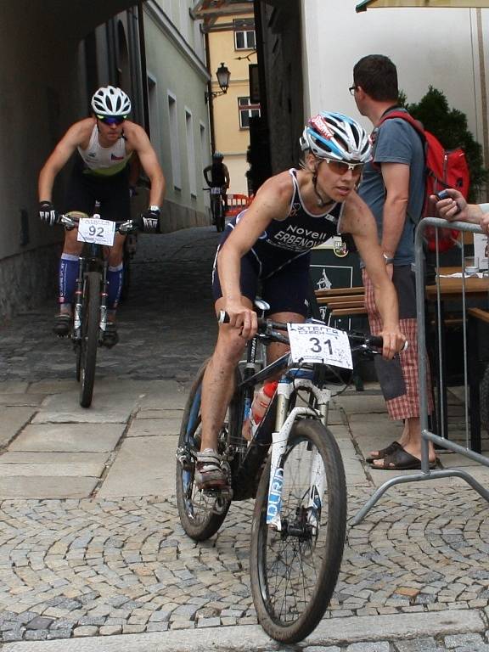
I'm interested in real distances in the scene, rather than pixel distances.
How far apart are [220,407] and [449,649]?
1.65 metres

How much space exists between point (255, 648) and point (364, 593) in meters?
0.74

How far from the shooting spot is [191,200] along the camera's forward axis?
49.1 metres

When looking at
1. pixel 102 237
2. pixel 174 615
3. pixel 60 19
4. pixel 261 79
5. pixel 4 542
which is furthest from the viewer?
pixel 261 79

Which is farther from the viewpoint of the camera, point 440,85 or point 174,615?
point 440,85

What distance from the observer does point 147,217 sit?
1152 centimetres

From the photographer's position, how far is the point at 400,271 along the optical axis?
9.09 m

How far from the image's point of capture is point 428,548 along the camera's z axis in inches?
274

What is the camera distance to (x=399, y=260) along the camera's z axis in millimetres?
9064

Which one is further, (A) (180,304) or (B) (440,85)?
(A) (180,304)

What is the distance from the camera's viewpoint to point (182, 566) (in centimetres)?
679

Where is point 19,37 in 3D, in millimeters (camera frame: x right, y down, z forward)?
(-2439, -3130, 19501)

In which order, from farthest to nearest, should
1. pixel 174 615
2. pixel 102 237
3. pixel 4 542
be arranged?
pixel 102 237, pixel 4 542, pixel 174 615

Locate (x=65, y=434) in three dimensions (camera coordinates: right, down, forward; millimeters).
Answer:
(-1020, 618, 10250)

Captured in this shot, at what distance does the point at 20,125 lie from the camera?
63.4 ft

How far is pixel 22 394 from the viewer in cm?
1187

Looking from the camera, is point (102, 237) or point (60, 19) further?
point (60, 19)

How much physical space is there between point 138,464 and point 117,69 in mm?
24596

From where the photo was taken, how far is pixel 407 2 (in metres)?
10.6

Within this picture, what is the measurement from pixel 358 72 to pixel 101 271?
325cm

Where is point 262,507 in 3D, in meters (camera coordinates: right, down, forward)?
(0.06, 0.58, 5.78)

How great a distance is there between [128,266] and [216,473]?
13.3 m

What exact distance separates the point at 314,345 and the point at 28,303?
42.6 feet
